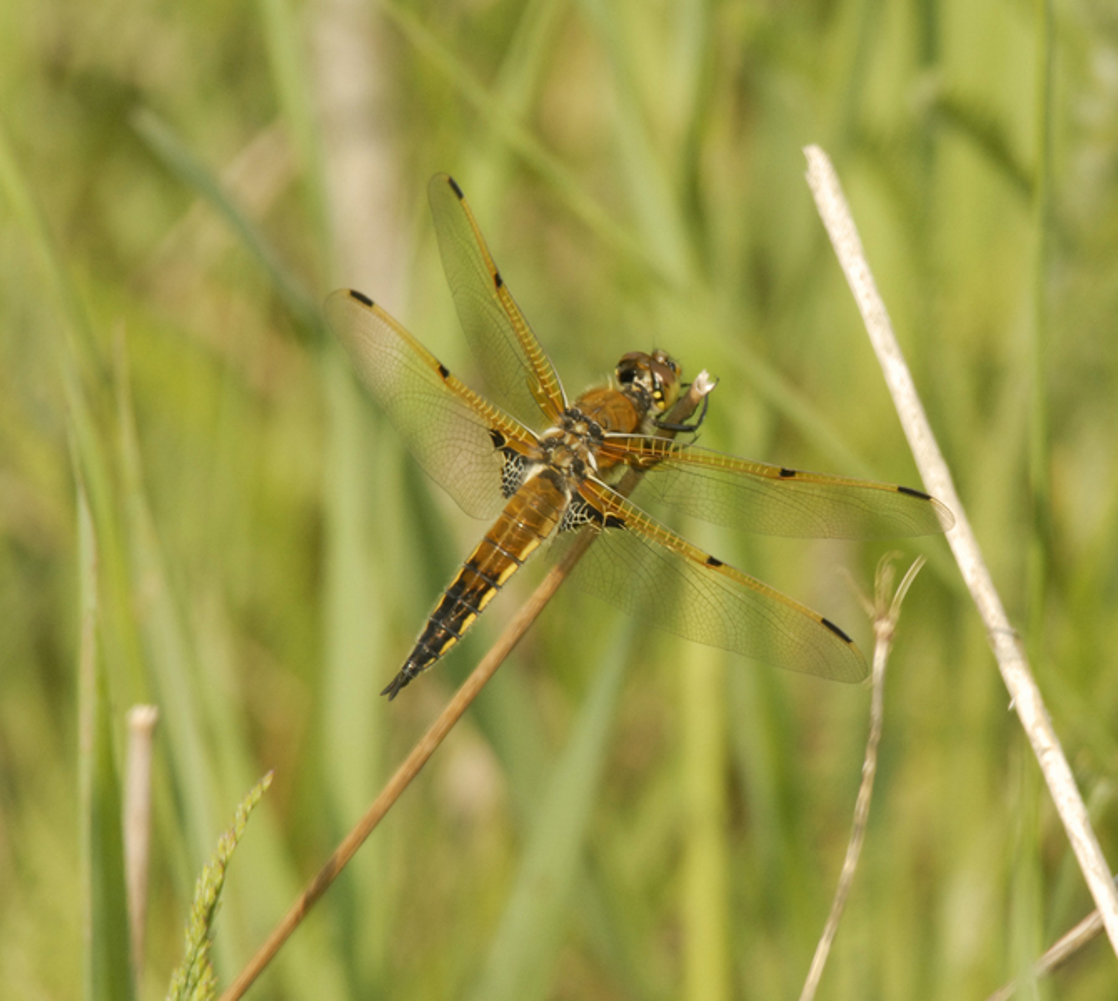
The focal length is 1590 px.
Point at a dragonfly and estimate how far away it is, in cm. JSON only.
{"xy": [586, 464], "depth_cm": 18.3}
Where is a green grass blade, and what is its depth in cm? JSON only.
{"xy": [554, 850], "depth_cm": 16.3}
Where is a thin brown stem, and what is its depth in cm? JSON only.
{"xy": [441, 728], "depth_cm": 13.6}
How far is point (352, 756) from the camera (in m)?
0.18
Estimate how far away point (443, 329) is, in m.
0.21
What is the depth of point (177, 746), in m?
0.16
